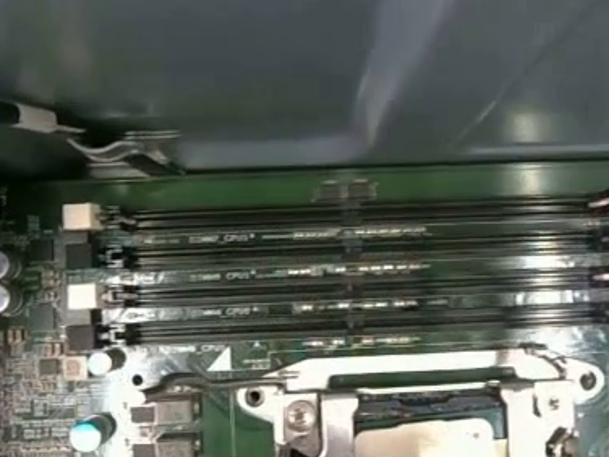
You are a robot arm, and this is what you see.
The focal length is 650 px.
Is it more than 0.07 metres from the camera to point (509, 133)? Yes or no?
yes
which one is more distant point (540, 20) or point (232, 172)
point (232, 172)
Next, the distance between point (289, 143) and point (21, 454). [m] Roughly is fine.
approximately 0.11 metres
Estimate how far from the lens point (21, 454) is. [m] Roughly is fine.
approximately 0.17 metres
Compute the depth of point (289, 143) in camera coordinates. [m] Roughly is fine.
approximately 0.17 metres
